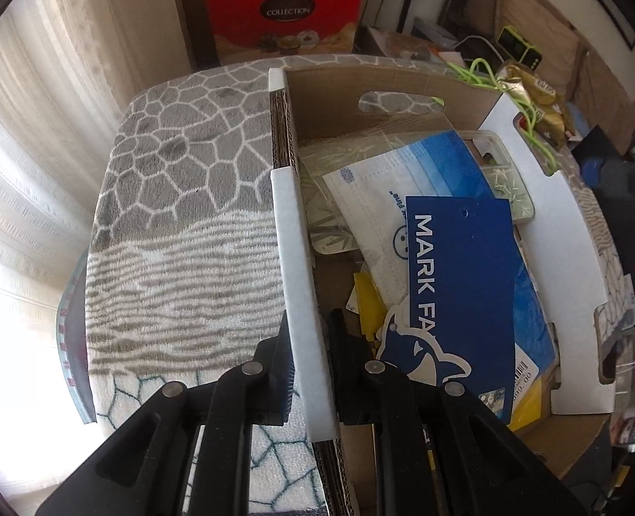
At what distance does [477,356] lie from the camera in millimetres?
109

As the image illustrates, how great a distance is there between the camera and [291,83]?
12.8 centimetres

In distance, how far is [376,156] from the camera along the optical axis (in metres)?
0.13

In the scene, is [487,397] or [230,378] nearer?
[230,378]

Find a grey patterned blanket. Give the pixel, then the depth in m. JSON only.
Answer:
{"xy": [178, 190], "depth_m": 0.158}

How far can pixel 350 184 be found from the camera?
0.13 metres

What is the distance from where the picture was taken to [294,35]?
0.42 meters

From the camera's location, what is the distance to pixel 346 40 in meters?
0.46

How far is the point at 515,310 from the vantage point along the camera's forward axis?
0.385ft

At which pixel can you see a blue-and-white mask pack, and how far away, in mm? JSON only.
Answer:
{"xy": [381, 190], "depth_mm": 126}

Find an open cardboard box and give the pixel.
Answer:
(542, 250)

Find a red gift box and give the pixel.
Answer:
[284, 17]

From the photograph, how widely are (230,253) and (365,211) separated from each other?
8.0 centimetres

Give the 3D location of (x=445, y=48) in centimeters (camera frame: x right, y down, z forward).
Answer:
(41.6, -66.6, 55.9)

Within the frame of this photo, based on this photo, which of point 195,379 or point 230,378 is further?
point 195,379

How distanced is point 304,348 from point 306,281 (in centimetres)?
1.9

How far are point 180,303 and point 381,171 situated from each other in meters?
0.13

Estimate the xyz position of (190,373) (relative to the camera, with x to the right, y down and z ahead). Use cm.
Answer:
(-6.9, 6.4, 12.1)

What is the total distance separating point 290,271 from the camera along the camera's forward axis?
0.08 metres

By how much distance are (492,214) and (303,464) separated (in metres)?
0.17

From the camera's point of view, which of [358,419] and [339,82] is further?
[339,82]
